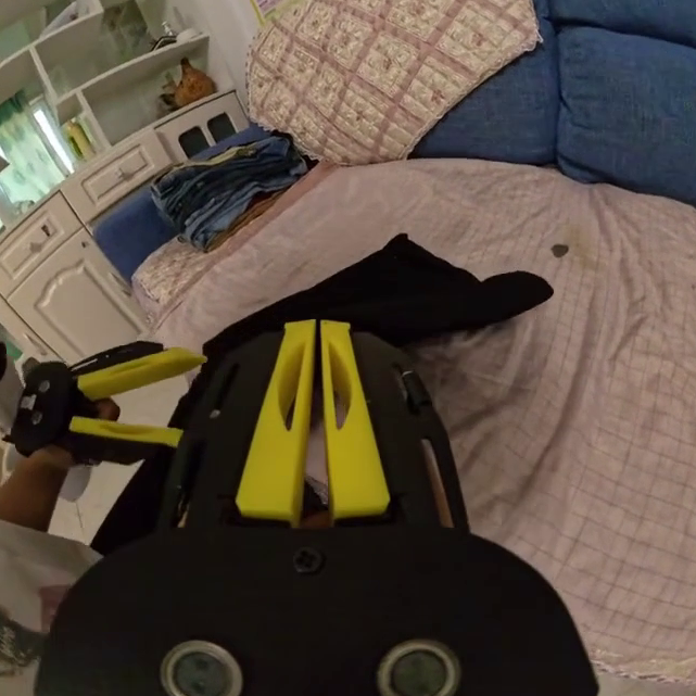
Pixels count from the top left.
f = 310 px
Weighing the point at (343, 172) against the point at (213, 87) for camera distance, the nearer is the point at (343, 172).
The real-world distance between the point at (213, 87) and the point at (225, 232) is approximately 6 ft.
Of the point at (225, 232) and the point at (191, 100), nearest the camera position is the point at (225, 232).
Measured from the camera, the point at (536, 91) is 2 ft away.
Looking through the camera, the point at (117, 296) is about 6 ft away.
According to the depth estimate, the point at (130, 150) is 4 ft from the camera.
